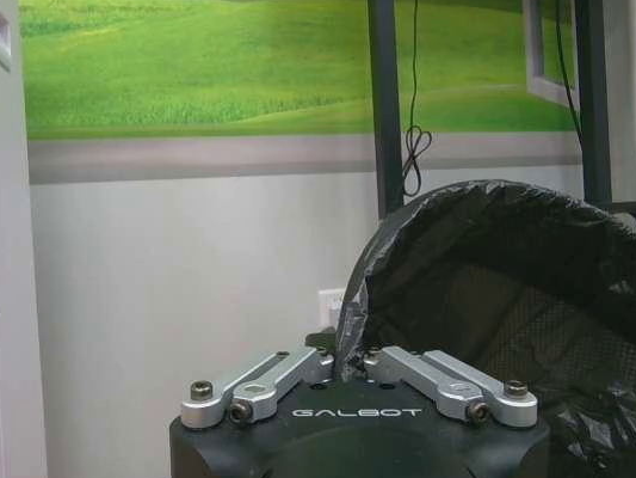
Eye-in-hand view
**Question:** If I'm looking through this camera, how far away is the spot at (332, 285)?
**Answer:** approx. 104.7 centimetres

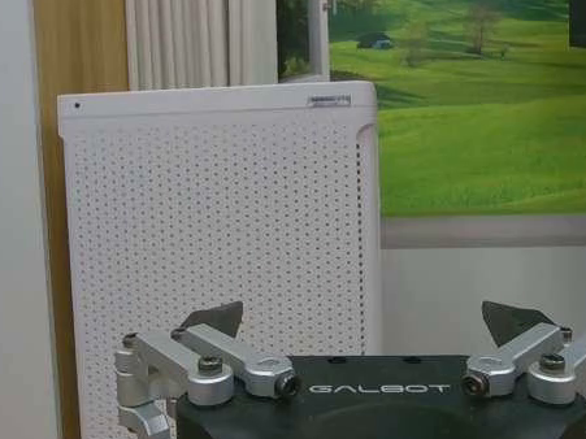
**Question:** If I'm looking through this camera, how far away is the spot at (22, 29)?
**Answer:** approx. 95.5 centimetres

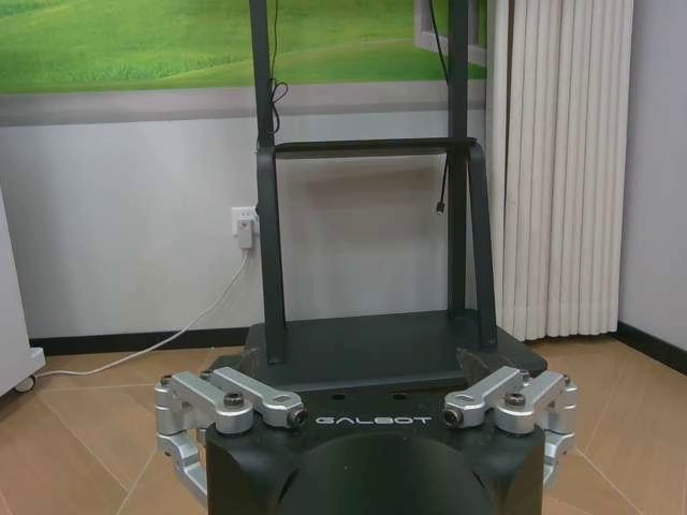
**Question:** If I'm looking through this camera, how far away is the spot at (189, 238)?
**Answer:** approx. 127.0 centimetres

